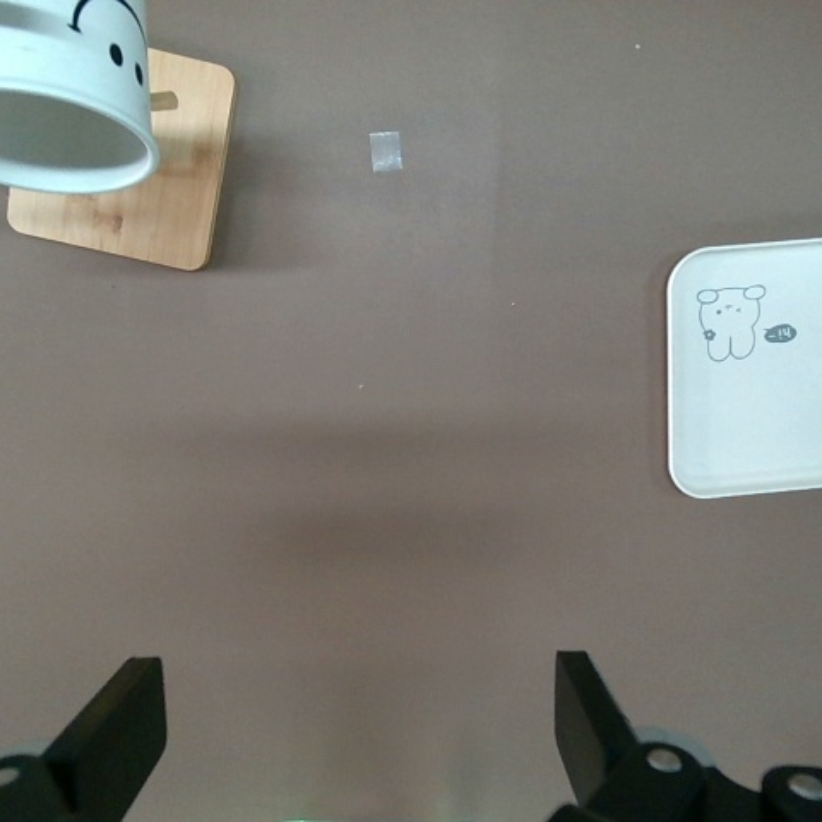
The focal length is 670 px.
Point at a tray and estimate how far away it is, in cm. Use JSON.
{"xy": [809, 343], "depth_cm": 57.4}
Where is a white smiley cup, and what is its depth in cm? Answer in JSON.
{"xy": [17, 120], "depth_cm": 30.0}
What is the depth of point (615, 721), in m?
0.116
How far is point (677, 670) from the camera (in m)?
0.635
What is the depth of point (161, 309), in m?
0.557
